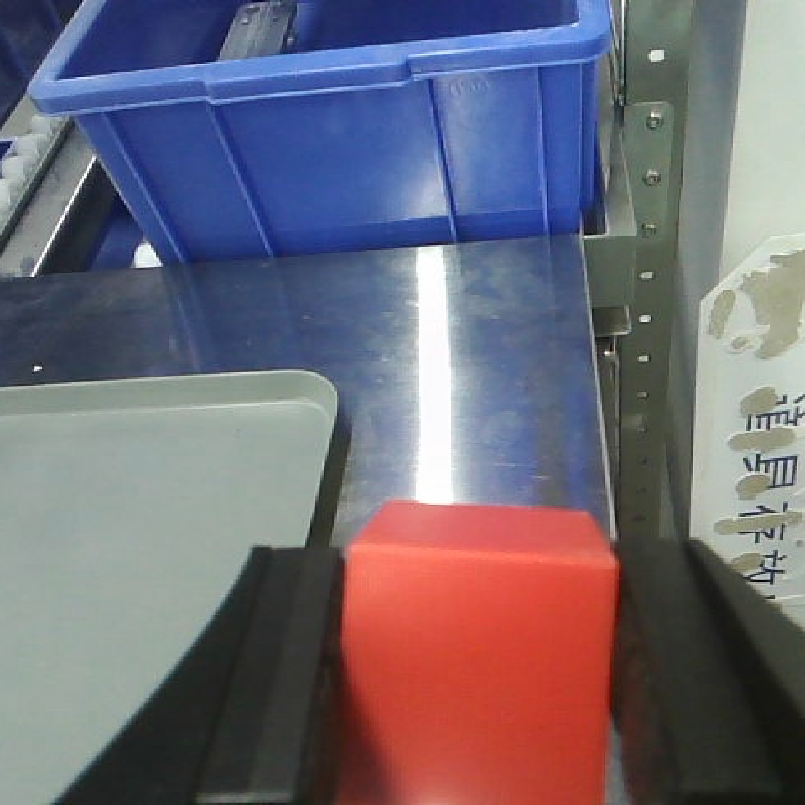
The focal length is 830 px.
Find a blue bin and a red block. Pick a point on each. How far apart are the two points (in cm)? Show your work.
Blue bin: pixel (416, 121), depth ~ 51.0 cm
Red block: pixel (480, 607), depth ~ 10.0 cm
Difference in the image plane ~ 18.7 cm
Depth difference = 51.0 - 10.0 = 41.0 cm
Distance = sqrt(difference in the image plane**2 + depth difference**2) = sqrt(18.7**2 + 41.0**2) = 45.1 cm
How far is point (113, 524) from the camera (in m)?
0.416
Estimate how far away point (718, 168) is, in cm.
77.3
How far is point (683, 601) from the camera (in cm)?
10.2
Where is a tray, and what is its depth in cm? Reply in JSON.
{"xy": [103, 507], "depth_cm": 42.6}
